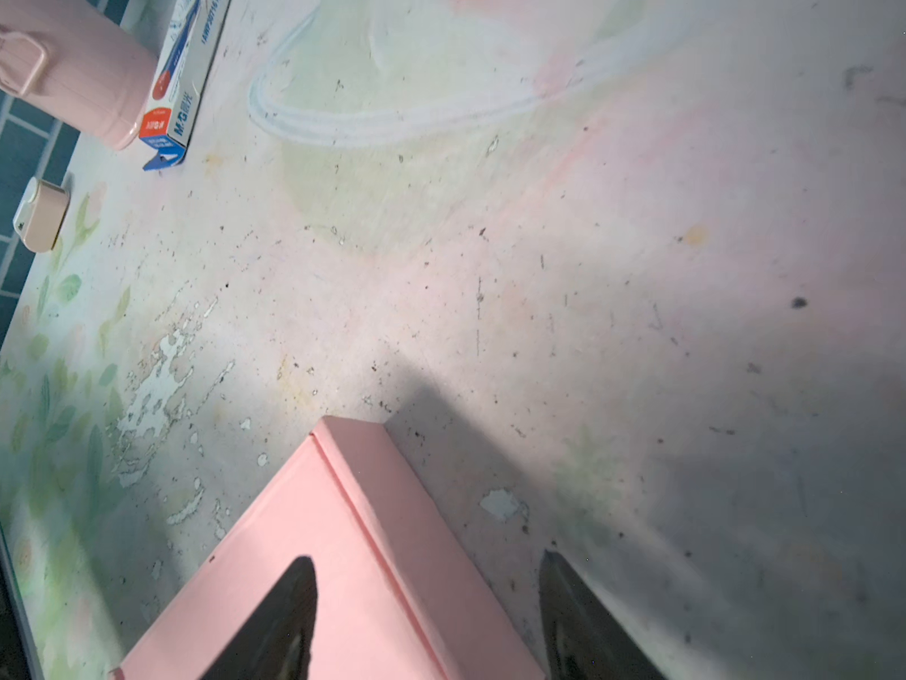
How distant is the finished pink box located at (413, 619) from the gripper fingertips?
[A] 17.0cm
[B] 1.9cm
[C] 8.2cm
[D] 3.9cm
[B]
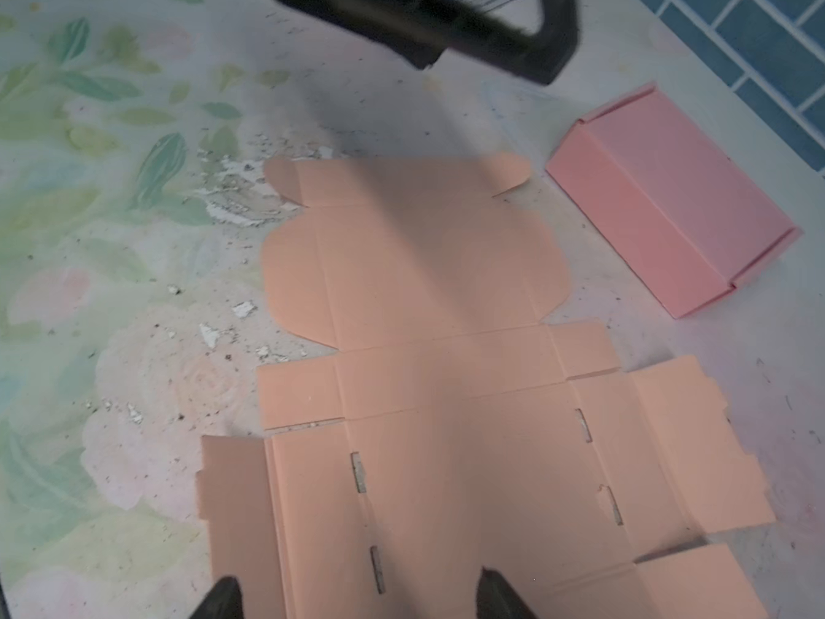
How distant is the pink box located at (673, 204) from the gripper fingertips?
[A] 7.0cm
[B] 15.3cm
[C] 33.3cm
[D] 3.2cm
[C]
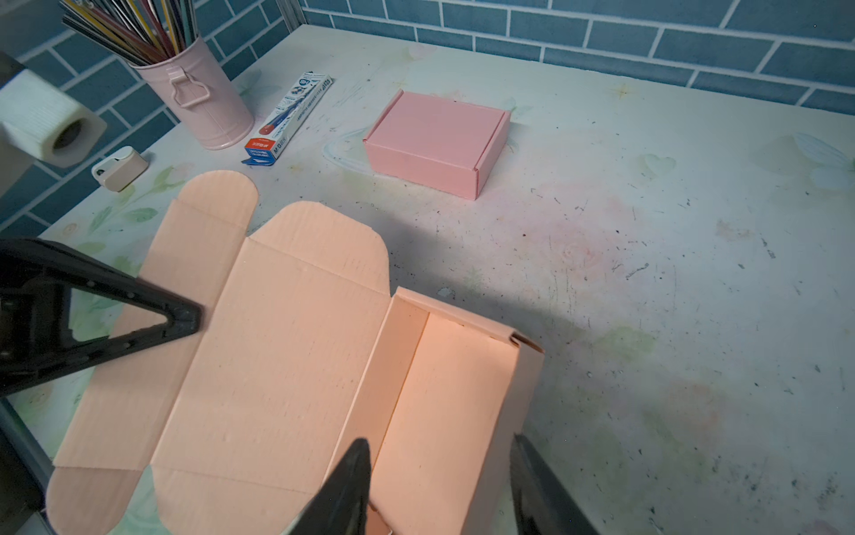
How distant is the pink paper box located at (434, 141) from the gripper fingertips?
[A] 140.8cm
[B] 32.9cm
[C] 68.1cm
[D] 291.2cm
[B]
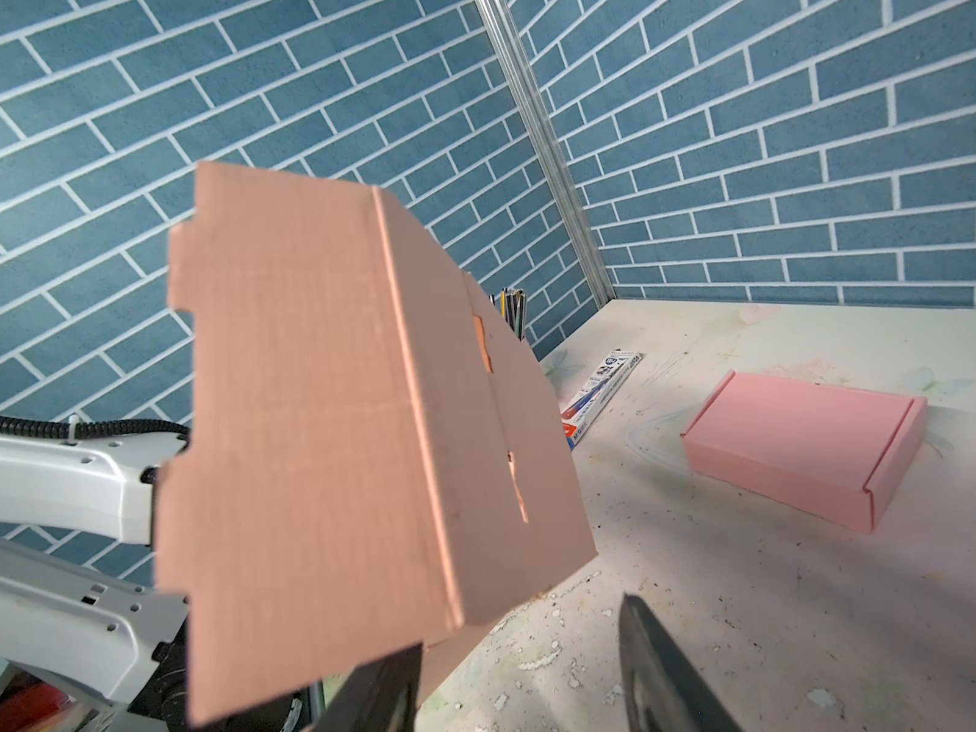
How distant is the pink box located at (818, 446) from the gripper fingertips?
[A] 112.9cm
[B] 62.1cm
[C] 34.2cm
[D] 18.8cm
[C]
